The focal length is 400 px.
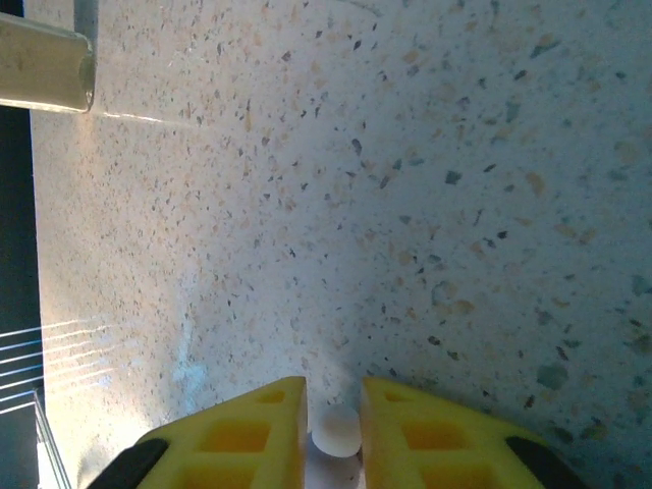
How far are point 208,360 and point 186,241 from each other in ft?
0.156

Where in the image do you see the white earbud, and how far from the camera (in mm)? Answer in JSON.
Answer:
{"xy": [336, 433], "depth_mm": 93}

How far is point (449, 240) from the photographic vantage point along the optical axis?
3.07 inches

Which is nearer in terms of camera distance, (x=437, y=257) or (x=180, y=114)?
(x=437, y=257)

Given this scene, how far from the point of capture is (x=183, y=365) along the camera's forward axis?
0.173 m

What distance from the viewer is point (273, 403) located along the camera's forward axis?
0.250 ft

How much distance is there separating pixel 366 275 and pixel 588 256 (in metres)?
0.046

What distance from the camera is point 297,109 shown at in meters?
0.106

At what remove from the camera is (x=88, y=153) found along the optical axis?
9.68 inches

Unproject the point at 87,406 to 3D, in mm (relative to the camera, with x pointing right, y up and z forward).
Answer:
(-191, -126, 313)

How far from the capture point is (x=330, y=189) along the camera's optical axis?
10.0 centimetres

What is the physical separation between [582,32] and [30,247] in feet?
1.835

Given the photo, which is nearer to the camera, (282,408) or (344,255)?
(282,408)

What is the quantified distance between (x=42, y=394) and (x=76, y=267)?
33.9cm

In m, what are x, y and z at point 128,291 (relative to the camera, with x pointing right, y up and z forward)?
(-0.108, -0.024, 0.216)

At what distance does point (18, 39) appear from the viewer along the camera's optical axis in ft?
0.646

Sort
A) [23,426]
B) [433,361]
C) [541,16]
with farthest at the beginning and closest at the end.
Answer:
1. [23,426]
2. [433,361]
3. [541,16]

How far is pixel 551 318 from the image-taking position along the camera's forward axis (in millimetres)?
66
